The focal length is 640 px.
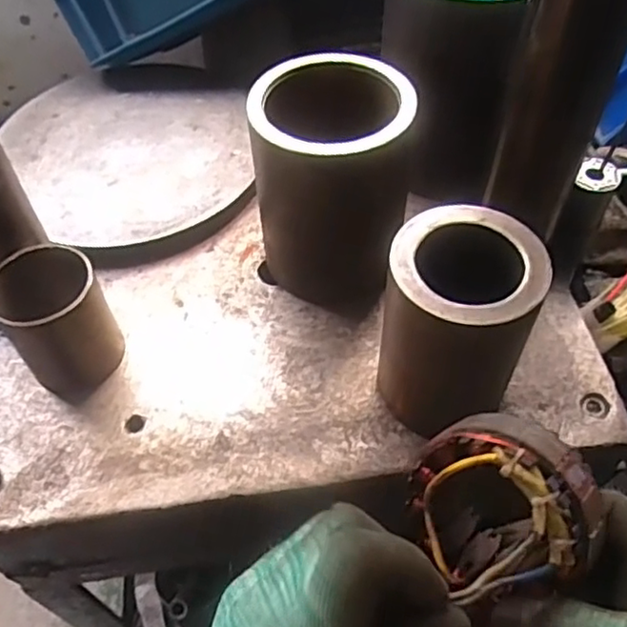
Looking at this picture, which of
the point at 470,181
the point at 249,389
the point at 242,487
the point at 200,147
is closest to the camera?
the point at 242,487

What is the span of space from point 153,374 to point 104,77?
37.0 cm

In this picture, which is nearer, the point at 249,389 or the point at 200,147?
the point at 249,389

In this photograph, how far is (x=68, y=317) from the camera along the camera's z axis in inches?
16.46

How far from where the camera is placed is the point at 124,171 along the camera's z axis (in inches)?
22.93

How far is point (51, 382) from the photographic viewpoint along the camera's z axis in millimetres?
472

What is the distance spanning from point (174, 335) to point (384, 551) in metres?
0.303

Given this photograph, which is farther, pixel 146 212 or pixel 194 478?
pixel 146 212

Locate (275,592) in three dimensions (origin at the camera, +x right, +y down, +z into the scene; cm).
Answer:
(-1.4, 10.6, 24.2)

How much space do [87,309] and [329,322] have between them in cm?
17.9

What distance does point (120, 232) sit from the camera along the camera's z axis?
1.746 ft

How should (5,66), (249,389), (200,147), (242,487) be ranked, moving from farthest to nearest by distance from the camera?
(5,66) → (200,147) → (249,389) → (242,487)

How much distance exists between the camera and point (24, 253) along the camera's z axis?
438 mm

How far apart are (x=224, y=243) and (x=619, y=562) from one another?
384mm

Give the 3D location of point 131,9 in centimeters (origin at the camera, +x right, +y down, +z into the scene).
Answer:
(-17.7, -29.6, 61.8)

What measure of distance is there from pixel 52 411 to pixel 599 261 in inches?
21.33

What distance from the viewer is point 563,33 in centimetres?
37.3

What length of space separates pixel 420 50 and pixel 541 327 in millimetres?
227

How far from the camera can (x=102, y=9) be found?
0.621 metres

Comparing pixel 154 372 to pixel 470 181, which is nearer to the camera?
pixel 154 372

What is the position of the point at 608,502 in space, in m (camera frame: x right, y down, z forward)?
(0.141, 0.091, 0.305)

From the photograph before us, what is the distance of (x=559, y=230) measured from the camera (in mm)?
506

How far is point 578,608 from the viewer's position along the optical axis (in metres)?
0.262
